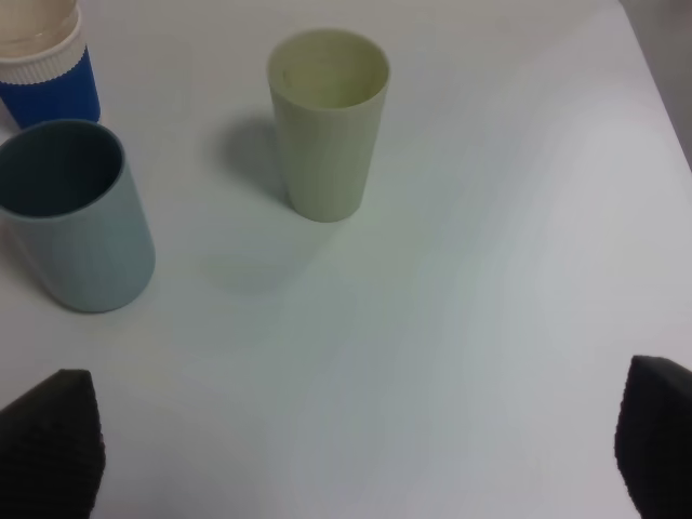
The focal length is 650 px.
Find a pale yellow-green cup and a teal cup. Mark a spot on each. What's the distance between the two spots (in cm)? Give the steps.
Pale yellow-green cup: at (328, 72), depth ≈ 41.3 cm
Teal cup: at (88, 210), depth ≈ 31.9 cm
Offset in the image plane ≈ 14.8 cm
Depth offset = 41.3 − 31.9 = 9.4 cm
Total distance = √(offset in the image plane² + depth offset²) = √(14.8² + 9.4²) = 17.5 cm
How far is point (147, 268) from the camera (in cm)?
40.1
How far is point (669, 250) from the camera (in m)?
0.443
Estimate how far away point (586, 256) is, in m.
0.436
